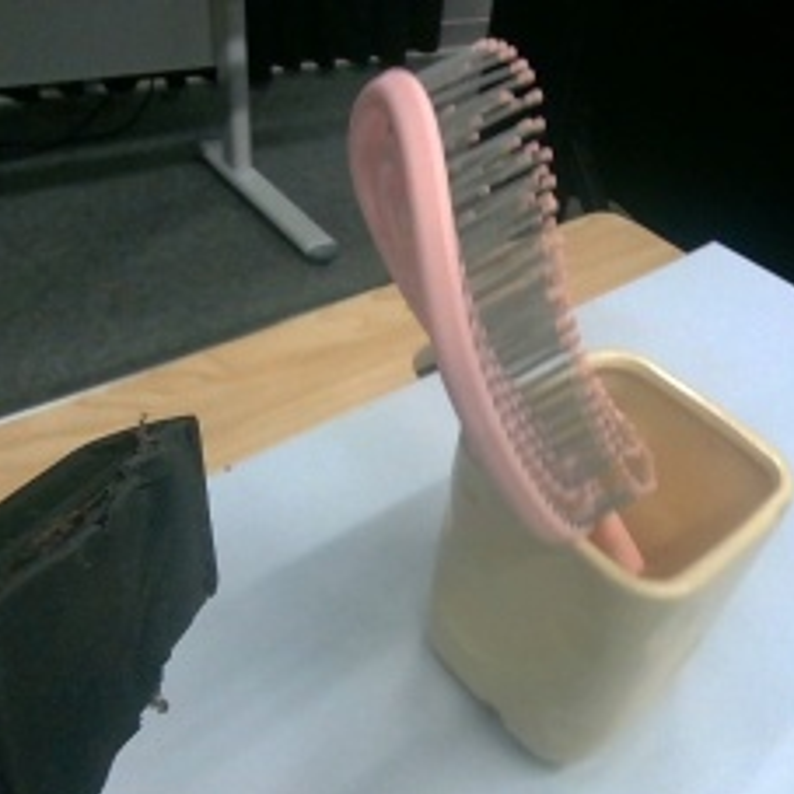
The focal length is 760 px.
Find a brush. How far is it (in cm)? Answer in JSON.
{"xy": [449, 155], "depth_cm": 13.5}
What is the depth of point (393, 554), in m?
0.312
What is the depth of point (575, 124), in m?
1.415
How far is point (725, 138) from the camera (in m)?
1.235
